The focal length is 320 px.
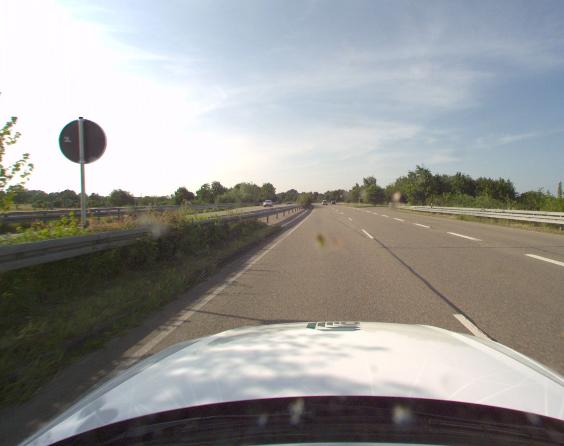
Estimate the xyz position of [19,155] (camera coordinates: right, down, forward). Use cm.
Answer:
(-306, -82, 434)

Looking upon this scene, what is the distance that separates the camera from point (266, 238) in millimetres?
13333

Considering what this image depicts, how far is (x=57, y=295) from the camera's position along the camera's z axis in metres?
4.97

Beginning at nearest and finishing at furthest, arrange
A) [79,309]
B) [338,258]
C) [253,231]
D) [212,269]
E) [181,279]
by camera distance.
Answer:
[79,309], [181,279], [212,269], [338,258], [253,231]

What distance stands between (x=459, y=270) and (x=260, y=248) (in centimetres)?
611

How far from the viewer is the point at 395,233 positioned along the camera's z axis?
1401 centimetres

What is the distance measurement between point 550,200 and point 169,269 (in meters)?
21.9

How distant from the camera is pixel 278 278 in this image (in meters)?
6.59

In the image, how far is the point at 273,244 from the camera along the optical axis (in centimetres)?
1180

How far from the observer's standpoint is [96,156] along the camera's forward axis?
599 cm

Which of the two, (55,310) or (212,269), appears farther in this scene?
(212,269)

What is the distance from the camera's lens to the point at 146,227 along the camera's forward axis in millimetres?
7200

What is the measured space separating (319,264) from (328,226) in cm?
1161

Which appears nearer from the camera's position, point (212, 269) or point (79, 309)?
point (79, 309)

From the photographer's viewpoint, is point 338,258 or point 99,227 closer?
point 99,227

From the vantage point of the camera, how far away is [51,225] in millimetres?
5174

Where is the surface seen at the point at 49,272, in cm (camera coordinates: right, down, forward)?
(-316, 66, 513)

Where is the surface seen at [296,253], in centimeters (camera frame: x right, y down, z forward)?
(52, 85, 952)

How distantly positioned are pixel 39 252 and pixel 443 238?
1165cm

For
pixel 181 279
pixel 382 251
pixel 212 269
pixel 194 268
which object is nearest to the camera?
pixel 181 279

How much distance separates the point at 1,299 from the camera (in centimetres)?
436

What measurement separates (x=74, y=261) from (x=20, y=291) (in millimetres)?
1072

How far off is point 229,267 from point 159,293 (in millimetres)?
2637
